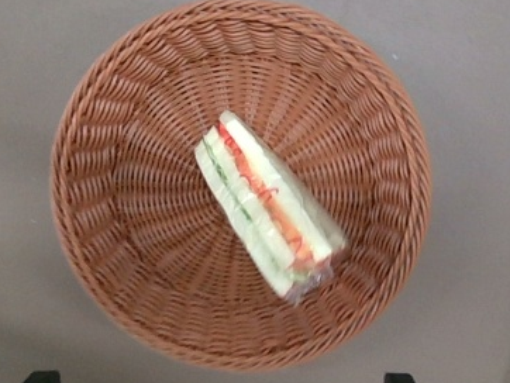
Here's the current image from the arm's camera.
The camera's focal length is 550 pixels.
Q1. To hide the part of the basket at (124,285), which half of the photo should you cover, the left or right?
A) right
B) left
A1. B

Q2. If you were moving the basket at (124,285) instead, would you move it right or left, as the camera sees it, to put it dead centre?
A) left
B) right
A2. B

